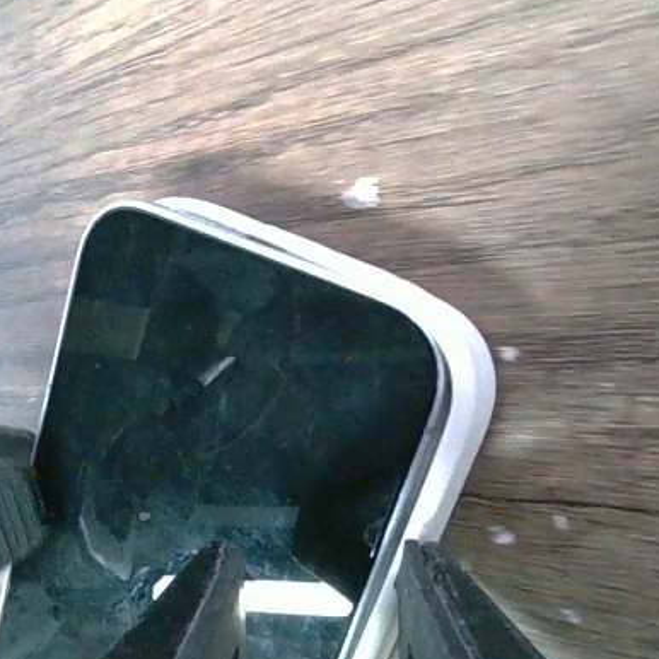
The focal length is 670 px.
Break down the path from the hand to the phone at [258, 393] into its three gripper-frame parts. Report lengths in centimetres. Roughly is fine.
Left: 1 cm, up: 2 cm, forward: 2 cm.

